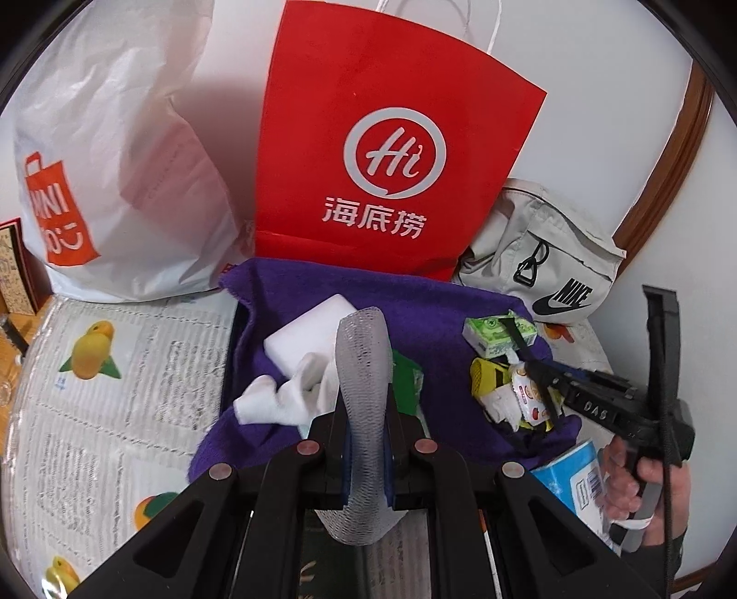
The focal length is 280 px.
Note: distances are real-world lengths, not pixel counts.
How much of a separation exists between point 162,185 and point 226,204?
0.280 ft

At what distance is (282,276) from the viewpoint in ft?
0.85

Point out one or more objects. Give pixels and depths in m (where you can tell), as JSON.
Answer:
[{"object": "red paper bag", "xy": [396, 147], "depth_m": 0.198}, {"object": "white plastic shopping bag", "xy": [115, 161]}, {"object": "fruit-print sachet", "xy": [525, 392], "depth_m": 0.233}, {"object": "white sponge block", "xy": [313, 331], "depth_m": 0.216}, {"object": "crumpled white cloth", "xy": [286, 396], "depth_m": 0.148}, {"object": "grey mesh strip", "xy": [362, 369]}]

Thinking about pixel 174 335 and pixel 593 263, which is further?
pixel 593 263

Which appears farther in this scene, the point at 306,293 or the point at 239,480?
the point at 306,293

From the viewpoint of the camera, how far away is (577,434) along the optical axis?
22.8cm

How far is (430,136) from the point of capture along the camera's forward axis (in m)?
0.19

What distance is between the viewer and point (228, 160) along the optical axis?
0.27 metres

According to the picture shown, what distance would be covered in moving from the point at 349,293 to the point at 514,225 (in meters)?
0.21

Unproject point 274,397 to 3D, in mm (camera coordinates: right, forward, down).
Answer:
(-48, 144, 42)

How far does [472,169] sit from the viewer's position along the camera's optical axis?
0.21 meters

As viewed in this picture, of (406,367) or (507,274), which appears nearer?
(406,367)

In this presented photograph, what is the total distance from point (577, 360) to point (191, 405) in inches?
20.72

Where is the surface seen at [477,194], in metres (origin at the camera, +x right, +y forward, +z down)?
(0.109, 0.236, -0.120)

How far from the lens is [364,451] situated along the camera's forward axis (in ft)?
0.34

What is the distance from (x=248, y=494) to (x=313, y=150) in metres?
0.23

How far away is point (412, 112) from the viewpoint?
173mm

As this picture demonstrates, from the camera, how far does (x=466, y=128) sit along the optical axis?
0.600 ft
